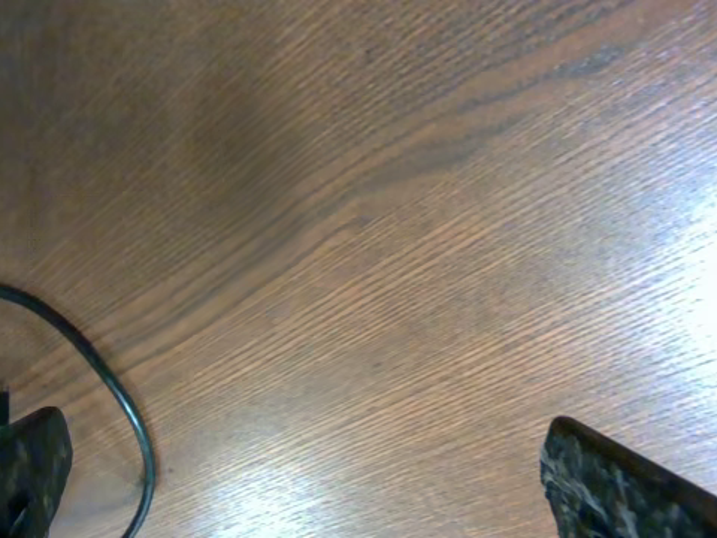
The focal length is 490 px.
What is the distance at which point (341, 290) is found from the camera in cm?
20.1

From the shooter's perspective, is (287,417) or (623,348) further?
(287,417)

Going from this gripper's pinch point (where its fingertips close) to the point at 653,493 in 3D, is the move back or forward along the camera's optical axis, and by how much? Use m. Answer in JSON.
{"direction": "back", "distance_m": 0.022}

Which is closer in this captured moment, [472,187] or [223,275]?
[472,187]

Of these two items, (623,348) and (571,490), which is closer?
(571,490)

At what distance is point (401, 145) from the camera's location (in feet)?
0.590

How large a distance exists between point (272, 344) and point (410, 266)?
71mm

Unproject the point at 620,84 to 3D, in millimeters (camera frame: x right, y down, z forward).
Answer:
(84, -60, 164)

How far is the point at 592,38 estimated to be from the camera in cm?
16.1

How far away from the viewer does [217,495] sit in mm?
248

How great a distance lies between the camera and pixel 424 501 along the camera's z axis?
229 millimetres

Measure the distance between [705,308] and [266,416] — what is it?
0.180 meters

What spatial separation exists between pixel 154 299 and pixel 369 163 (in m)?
0.116

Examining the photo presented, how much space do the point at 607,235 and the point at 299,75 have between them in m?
0.124

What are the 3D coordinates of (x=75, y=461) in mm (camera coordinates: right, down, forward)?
(-159, 108, 257)

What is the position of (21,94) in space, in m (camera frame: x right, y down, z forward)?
(-0.145, -0.075, 0.193)

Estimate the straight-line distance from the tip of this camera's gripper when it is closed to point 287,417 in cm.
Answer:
13.8

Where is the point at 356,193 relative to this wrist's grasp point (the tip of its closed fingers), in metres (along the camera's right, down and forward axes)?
(0.009, -0.063, 0.093)

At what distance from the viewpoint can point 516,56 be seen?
0.543 ft

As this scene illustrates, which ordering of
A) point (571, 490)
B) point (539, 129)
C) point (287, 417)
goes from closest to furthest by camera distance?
point (571, 490)
point (539, 129)
point (287, 417)

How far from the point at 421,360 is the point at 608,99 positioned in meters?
0.116

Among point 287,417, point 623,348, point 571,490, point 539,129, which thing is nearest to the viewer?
point 571,490

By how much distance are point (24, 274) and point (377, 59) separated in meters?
0.194

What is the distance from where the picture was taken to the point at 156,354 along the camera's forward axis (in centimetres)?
22.5

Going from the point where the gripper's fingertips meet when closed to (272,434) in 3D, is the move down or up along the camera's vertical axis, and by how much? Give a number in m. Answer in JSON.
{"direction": "down", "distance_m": 0.045}

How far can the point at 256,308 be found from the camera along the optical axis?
0.209m

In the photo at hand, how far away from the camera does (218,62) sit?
17.9 cm
